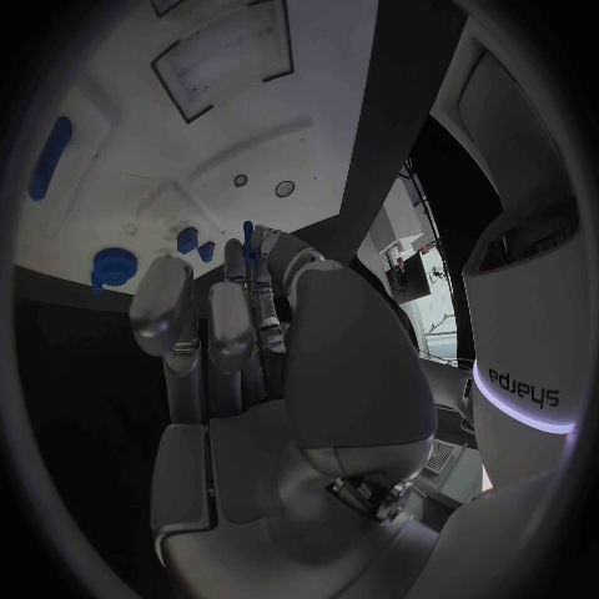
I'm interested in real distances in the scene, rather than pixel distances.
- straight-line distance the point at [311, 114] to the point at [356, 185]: 131 mm
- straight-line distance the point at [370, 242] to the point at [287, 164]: 1639 mm
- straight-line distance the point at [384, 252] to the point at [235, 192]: 1756 mm
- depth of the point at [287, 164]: 139 mm
